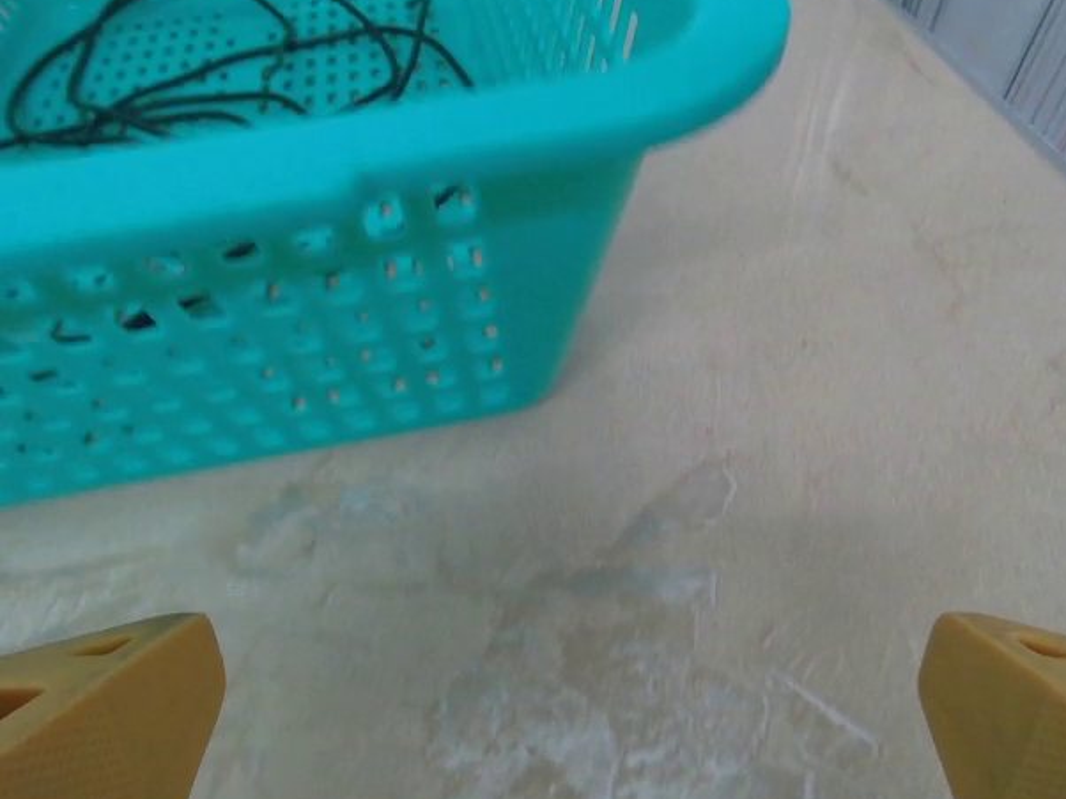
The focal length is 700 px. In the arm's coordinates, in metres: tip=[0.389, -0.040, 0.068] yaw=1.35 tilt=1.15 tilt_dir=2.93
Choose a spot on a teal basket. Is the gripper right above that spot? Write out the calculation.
Teal basket: pixel (257, 310)
Where the gripper would land: (574, 743)
Error right in the image ≈ -0.053 m
Error up in the image ≈ 0.054 m
Image right, in the arm's axes = (cos(yaw), sin(yaw)) = (cos(1.35), sin(1.35)) = (0.219, 0.976)
Image up, in the arm's axes = (-sin(yaw), cos(yaw)) = (-0.976, 0.219)
Move = error right × image right + error up × image up = -0.053 × (0.219, 0.976) + 0.054 × (-0.976, 0.219) = (-0.064, -0.040) m
Goal = tip + move = (0.389, -0.040) + (-0.064, -0.040) = (0.325, -0.080) m
Distance to move = √((-0.064)² + (-0.040)²) = 0.075 m
Lined up (within 0.02 m)? 0.075 ≥ 0.02, so no
